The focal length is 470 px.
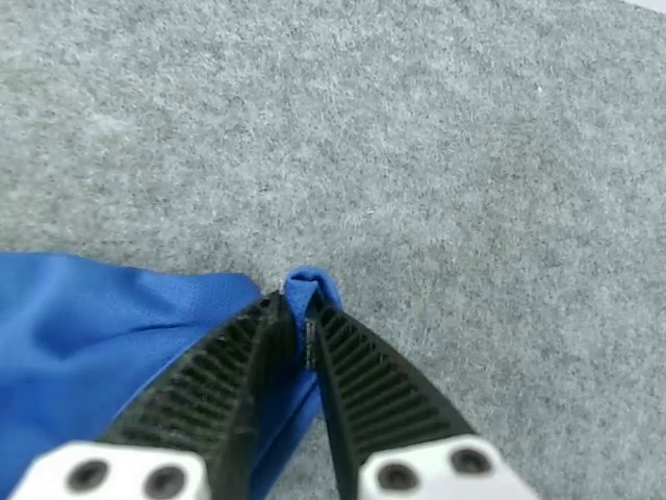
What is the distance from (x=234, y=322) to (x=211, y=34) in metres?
0.116

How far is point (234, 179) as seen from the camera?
0.552 ft

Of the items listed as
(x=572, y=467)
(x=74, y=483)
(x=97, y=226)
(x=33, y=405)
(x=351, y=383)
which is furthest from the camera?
(x=572, y=467)

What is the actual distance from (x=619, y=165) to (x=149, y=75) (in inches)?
7.75

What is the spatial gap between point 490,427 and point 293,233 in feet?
0.328

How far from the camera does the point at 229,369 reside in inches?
4.03

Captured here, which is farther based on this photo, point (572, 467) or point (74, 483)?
point (572, 467)

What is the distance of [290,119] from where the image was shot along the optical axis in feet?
0.582

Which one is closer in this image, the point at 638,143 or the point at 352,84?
the point at 352,84

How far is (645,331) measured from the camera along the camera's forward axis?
0.194 m

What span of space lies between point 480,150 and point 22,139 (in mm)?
167

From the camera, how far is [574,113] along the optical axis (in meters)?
0.208

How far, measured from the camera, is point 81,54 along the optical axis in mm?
165

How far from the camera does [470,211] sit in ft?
0.615

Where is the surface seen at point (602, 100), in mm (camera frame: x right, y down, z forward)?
(123, -64, 213)

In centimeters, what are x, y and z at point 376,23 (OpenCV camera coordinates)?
(2.0, -9.0, 19.4)

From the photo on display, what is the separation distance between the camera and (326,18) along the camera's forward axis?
189mm

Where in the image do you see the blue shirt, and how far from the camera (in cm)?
[126, 324], 13.8 cm
